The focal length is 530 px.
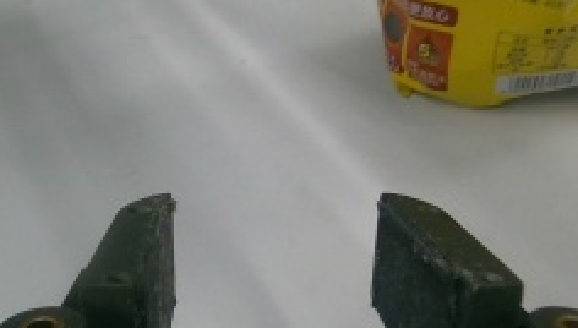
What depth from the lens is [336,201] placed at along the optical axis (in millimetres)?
193

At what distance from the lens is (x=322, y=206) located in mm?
192

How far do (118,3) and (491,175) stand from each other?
0.205 metres

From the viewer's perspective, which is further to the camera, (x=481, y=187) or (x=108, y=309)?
(x=481, y=187)

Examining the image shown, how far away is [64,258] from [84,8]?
15.2 cm

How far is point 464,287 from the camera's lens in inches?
2.86

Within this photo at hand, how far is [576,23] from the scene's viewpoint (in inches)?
6.43

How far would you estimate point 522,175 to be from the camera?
7.48 inches

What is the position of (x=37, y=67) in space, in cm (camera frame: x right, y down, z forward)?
(-12.5, -4.8, 25.8)

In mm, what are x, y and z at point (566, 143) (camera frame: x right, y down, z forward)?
(95, -6, 196)

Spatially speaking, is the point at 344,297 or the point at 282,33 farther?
the point at 282,33

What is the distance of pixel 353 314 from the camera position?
16.6cm

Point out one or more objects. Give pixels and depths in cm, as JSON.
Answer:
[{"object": "pouch", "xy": [525, 1], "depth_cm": 16.3}]

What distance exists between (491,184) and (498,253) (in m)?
0.027

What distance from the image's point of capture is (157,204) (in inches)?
3.97

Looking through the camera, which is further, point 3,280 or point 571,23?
point 3,280

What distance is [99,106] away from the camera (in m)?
0.239

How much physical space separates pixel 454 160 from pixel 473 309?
131mm
